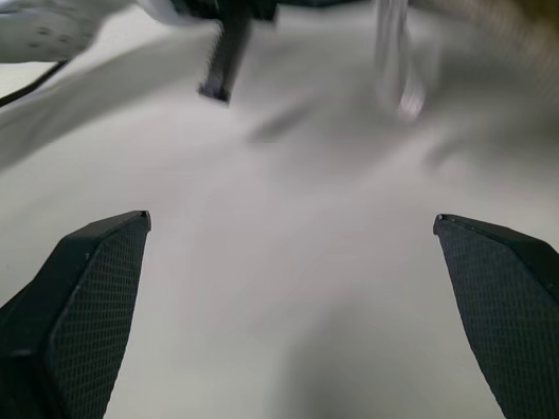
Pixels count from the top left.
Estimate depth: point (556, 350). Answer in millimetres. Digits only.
65

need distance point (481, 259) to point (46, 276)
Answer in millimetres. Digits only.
80

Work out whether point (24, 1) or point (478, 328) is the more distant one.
point (24, 1)

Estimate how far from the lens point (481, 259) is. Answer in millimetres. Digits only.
86

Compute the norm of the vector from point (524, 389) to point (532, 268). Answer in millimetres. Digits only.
20

